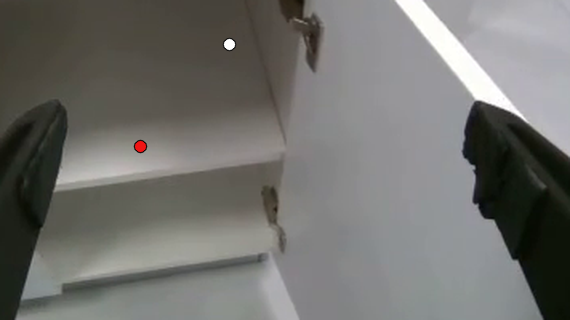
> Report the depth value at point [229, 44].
74.9 centimetres.
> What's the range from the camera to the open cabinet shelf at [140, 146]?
65.1 centimetres.
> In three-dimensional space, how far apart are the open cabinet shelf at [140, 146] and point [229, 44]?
20.8 centimetres.
